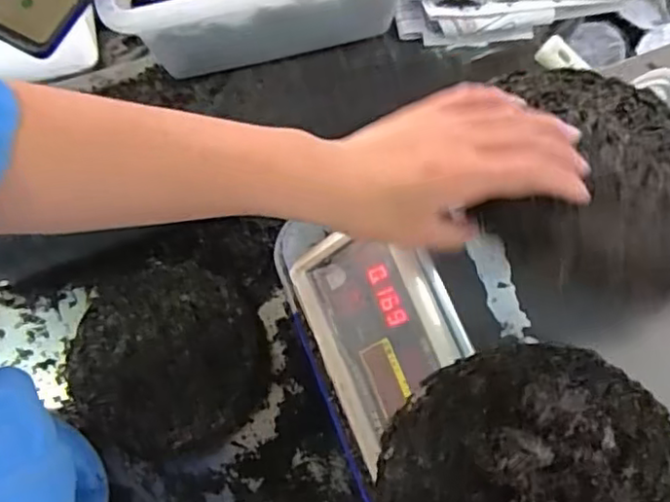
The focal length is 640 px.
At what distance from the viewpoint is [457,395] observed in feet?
1.351

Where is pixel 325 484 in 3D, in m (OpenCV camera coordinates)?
(-0.010, 0.257, 0.671)

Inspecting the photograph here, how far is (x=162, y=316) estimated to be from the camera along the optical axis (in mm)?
698

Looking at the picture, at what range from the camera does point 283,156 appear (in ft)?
1.208

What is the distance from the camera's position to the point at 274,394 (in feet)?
2.327

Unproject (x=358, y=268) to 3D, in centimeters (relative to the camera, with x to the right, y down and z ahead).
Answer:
(1.9, 1.7, 52.4)

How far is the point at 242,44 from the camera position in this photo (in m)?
0.625

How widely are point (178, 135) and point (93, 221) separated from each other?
7.3 centimetres

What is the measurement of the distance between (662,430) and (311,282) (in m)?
0.292

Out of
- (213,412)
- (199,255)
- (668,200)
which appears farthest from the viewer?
(199,255)

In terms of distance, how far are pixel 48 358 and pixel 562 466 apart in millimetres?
591

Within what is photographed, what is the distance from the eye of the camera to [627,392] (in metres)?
0.408

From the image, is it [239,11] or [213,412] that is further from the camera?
[213,412]

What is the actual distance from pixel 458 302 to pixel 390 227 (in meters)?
0.149

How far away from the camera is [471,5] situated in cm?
66.8

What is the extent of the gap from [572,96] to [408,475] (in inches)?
11.20

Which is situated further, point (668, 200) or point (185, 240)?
point (185, 240)

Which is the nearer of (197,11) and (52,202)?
(52,202)

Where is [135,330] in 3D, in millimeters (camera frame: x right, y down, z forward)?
(-216, 89, 690)

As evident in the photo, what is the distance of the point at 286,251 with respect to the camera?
2.026ft

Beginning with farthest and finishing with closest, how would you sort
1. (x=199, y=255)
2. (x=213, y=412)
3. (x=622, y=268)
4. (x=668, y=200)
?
(x=199, y=255) > (x=213, y=412) > (x=668, y=200) > (x=622, y=268)

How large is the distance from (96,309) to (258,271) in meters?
0.181

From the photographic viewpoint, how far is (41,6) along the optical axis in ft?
1.796
